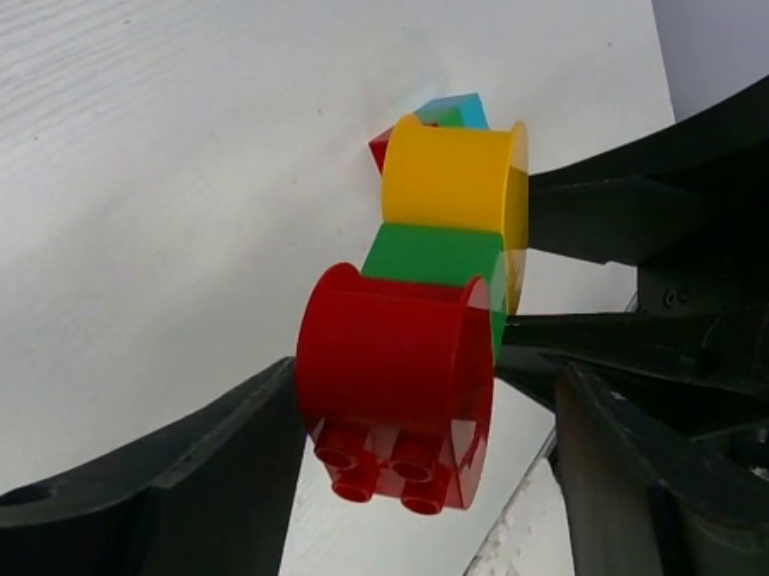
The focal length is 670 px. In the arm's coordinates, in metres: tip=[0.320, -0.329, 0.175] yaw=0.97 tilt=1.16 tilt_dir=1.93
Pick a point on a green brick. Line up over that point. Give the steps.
Green brick: at (410, 253)
Going straight down, the gripper lands at: (110, 336)
Gap right in the image ≈ 0.005 m
Gap up in the image ≈ 0.026 m
Image right, in the arm's axes = (cos(yaw), sin(yaw)) = (cos(0.97), sin(0.97)) = (0.565, 0.825)
Image up, in the arm's axes = (-sin(yaw), cos(yaw)) = (-0.825, 0.565)
Move = gap right · image right + gap up · image up = 0.005 · (0.565, 0.825) + 0.026 · (-0.825, 0.565) = (-0.019, 0.019) m
Target = tip + move = (0.320, -0.329) + (-0.019, 0.019) = (0.301, -0.310) m
Length of the move = √((-0.019)² + 0.019²) = 0.027 m
Lined up to begin with (within 0.02 m)? 0.027 ≥ 0.02, so no
